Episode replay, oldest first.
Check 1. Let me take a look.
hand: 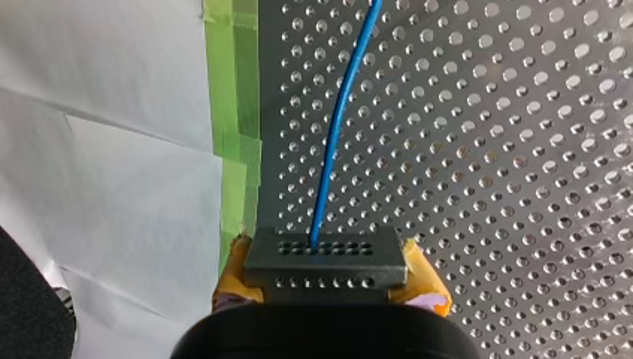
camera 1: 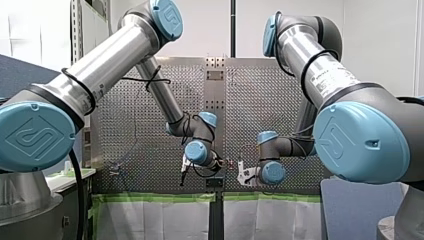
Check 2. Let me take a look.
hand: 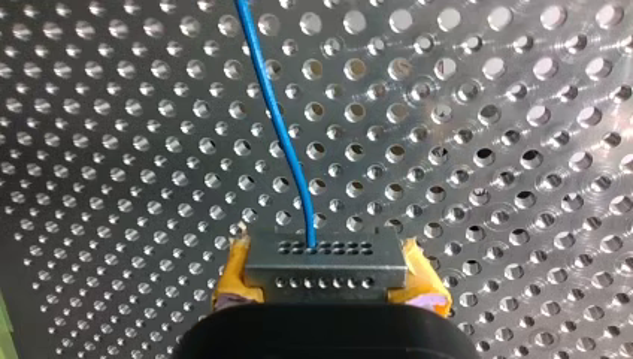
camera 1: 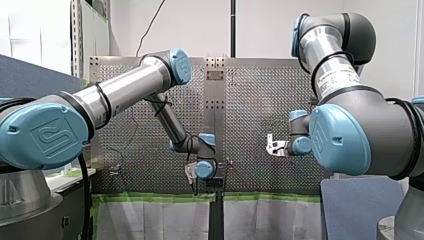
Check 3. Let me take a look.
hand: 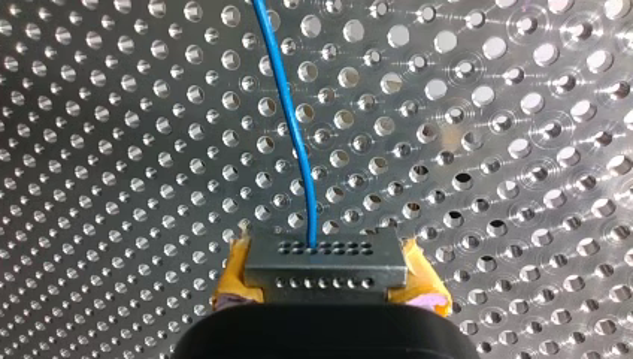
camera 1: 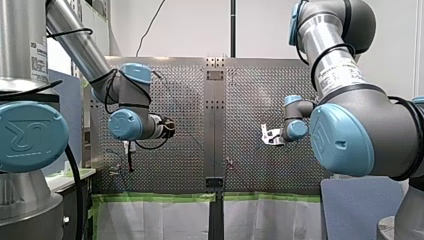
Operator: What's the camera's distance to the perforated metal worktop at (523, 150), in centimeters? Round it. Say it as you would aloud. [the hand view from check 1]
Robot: Thirty-three centimetres
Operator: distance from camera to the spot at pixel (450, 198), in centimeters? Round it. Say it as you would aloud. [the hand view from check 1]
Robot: Thirty-six centimetres
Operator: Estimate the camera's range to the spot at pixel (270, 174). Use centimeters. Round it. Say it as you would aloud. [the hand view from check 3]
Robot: Twenty-four centimetres
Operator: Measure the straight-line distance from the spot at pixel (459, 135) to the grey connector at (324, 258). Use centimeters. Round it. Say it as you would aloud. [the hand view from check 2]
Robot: Twelve centimetres
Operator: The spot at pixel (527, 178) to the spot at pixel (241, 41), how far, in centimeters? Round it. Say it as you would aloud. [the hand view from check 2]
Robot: Fifteen centimetres
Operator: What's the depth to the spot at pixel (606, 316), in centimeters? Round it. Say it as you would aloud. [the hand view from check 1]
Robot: Thirty-five centimetres
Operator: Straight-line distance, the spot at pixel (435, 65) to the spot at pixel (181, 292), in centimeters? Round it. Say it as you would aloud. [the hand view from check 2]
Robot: Twenty-one centimetres
